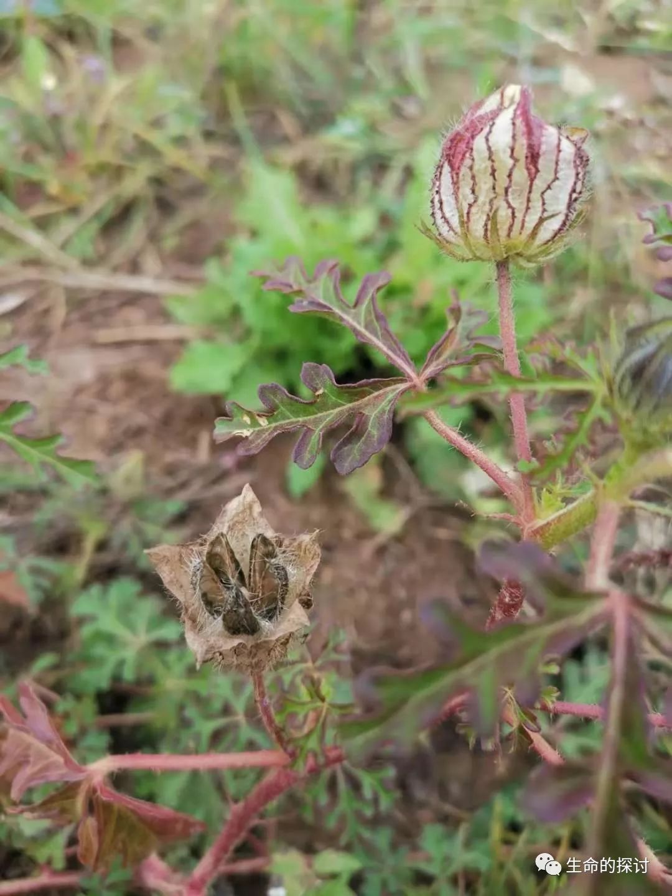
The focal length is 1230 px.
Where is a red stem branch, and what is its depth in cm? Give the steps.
Location: (514, 372)
Edges: (500, 262), (529, 522)
Size in pixels = sqrt((529 - 500)**2 + (522 - 262)**2) = 262 px
True size ~ 3.3 cm
Depth = focal length * true size / size in pixels = 1230 * 3.3 / 262 = 15.5 cm
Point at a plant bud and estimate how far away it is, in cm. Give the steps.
Location: (508, 183)
Edges: (485, 260), (529, 91)
Size in pixels = sqrt((529 - 485)**2 + (260 - 91)**2) = 175 px
True size ~ 2.1 cm
Depth = focal length * true size / size in pixels = 1230 * 2.1 / 175 = 14.8 cm
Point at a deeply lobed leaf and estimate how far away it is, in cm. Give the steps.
Location: (319, 419)
Edges: (215, 425), (392, 413)
Size in pixels = sqrt((392 - 215)**2 + (425 - 413)**2) = 177 px
True size ~ 2.3 cm
Depth = focal length * true size / size in pixels = 1230 * 2.3 / 177 = 16.0 cm
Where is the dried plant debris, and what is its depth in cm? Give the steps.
Location: (240, 587)
Edges: (242, 669), (244, 488)
Size in pixels = sqrt((244 - 242)**2 + (669 - 488)**2) = 181 px
True size ~ 2.3 cm
Depth = focal length * true size / size in pixels = 1230 * 2.3 / 181 = 15.6 cm
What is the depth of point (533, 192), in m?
0.149
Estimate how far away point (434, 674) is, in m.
0.126
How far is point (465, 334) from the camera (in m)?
0.170
